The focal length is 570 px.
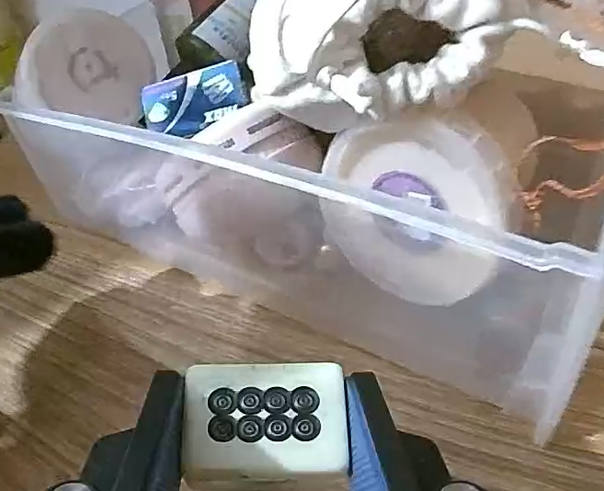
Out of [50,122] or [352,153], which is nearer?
[352,153]

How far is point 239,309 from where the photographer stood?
0.21 m

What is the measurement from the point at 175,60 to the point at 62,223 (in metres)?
0.11

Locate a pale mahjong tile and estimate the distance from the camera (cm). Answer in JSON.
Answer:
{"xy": [266, 425], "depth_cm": 10.7}

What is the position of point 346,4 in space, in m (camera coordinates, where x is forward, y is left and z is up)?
(0.135, -0.012, 0.061)

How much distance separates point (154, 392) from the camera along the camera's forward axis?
0.346 feet

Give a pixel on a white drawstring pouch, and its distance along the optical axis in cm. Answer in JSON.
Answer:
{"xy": [387, 27], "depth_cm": 14.9}

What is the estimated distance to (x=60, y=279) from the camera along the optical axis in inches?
9.42

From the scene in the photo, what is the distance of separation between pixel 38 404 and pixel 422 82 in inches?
6.82

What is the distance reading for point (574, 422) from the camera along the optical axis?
0.516 ft

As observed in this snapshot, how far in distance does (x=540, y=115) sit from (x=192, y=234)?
17.2 cm

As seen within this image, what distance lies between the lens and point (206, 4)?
31.4cm

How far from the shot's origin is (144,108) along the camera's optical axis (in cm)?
23.4

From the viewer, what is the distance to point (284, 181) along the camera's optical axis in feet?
0.47

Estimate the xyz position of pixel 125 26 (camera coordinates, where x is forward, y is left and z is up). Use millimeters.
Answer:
(239, 80, 102)

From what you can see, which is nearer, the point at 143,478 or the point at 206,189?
the point at 143,478

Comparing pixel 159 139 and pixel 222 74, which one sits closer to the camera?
pixel 159 139

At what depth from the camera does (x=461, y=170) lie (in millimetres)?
156

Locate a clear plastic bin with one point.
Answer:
(562,337)

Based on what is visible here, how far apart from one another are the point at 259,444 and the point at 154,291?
0.433 feet
